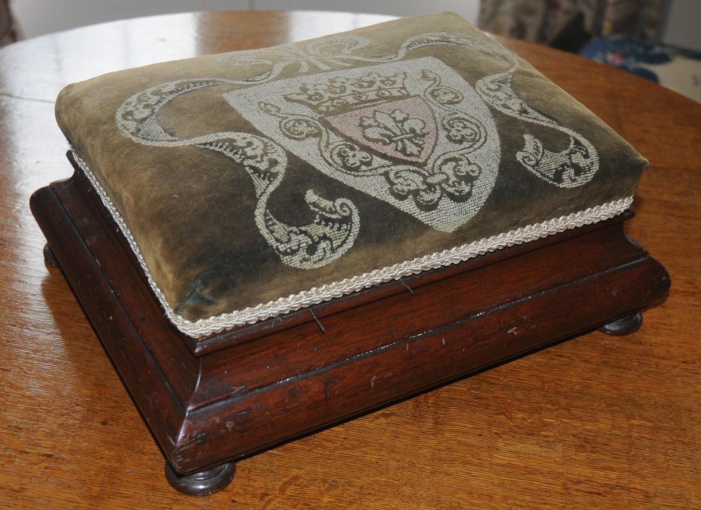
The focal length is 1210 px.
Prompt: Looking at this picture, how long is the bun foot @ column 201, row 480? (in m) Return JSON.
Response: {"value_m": 0.042}

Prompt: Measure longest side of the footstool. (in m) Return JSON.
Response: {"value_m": 0.391}

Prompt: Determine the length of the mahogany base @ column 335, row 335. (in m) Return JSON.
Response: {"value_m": 0.371}

